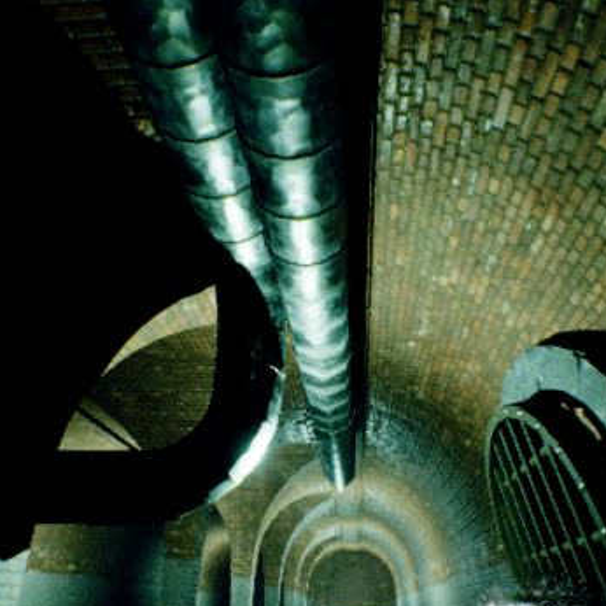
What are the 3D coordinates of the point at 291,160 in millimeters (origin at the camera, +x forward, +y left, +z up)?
(3172, 60, 736)

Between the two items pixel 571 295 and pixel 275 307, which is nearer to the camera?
pixel 571 295

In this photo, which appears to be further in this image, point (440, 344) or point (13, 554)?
point (440, 344)

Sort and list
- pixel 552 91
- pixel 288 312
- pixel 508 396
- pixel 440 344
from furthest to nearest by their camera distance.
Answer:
1. pixel 440 344
2. pixel 508 396
3. pixel 288 312
4. pixel 552 91

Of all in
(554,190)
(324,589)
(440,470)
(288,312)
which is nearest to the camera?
(554,190)

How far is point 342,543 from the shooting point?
27.0 metres

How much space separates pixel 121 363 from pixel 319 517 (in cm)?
1278

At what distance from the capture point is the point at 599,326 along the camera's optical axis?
408 centimetres

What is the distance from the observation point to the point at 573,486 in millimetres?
3927

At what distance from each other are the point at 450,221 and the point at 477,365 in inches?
82.6

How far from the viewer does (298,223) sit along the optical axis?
364cm

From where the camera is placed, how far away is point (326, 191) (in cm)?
348

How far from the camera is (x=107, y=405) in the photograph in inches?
337

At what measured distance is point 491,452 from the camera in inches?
212

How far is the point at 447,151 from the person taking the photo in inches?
166

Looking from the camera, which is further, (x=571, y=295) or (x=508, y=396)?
(x=508, y=396)

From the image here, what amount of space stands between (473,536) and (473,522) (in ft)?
0.92

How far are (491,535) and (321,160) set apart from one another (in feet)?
22.2

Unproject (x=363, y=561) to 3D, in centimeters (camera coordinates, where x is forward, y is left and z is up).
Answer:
(3011, -346, -1483)

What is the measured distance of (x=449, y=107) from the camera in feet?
12.9

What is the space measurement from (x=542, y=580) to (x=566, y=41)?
4.39m

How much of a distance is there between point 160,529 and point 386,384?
14.1m

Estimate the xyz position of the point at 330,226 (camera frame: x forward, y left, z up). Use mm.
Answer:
(3769, -178, 464)
